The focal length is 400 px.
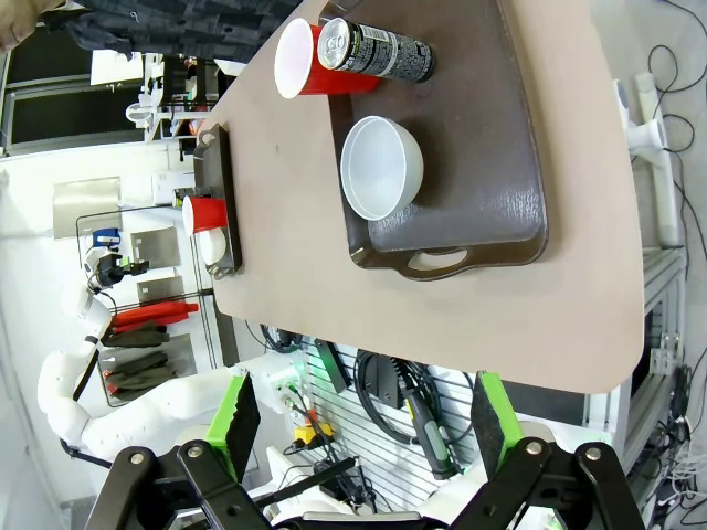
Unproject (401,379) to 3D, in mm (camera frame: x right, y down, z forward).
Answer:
(88, 198, 725)

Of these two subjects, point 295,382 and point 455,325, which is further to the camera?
point 295,382

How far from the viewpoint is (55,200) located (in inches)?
138.54

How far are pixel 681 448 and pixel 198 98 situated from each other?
370.8cm

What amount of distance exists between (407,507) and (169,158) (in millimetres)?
4496

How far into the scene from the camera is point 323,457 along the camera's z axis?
3.396 feet

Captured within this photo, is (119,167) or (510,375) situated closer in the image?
(510,375)

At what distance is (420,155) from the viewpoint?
0.403m

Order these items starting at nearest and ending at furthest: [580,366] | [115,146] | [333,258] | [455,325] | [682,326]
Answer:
[580,366]
[455,325]
[333,258]
[682,326]
[115,146]

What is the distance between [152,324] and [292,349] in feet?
11.794

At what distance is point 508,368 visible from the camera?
0.383 m

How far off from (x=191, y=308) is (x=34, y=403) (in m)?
2.294

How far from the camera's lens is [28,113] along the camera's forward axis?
3207 mm

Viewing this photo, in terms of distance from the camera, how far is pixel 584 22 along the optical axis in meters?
0.251

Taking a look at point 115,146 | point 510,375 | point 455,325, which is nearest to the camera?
point 510,375

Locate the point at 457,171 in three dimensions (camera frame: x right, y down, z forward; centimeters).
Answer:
(10.7, -10.5, 39.8)

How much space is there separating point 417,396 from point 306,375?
1.611 feet

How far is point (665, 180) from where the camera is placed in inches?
35.43

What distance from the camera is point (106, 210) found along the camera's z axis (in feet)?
12.626

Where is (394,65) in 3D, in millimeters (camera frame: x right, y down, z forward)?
(41, -207, 363)

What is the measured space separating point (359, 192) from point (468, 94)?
0.173m

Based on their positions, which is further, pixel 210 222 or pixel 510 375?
pixel 210 222

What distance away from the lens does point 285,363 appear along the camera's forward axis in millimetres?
1124
